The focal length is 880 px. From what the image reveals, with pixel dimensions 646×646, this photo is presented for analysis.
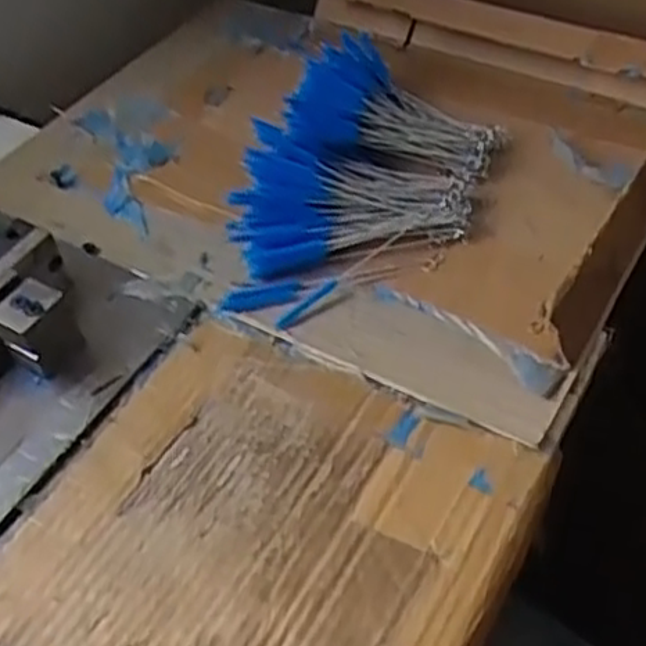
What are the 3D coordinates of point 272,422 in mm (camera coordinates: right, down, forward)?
(-26, 51, 454)

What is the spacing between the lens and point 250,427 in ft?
1.49

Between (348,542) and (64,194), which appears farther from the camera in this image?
(64,194)

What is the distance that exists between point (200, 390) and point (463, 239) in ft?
0.59

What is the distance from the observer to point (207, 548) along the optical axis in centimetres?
41.1

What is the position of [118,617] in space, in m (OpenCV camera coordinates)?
(-0.090, 0.130, 0.393)

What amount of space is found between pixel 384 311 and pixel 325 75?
0.547ft

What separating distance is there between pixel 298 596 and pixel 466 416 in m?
0.12

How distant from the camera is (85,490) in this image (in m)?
0.43

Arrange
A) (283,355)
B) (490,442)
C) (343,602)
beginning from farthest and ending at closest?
(283,355), (490,442), (343,602)

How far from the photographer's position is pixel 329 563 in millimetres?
403

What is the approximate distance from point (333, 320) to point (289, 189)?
0.09 m

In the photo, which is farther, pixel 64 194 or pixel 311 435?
pixel 64 194

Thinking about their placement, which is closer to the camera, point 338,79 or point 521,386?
point 521,386

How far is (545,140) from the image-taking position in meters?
0.57

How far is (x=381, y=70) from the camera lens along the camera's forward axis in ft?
1.96

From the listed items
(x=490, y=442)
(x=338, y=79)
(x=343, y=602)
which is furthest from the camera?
(x=338, y=79)

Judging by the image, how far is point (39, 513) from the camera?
0.43 meters

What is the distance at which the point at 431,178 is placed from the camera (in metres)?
0.55

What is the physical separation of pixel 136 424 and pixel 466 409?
0.17m

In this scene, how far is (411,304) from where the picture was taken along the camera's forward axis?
49.8 centimetres

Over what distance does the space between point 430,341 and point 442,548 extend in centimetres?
12.2

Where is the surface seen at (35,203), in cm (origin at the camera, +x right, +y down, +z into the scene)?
(-18.8, -7.8, 58.1)
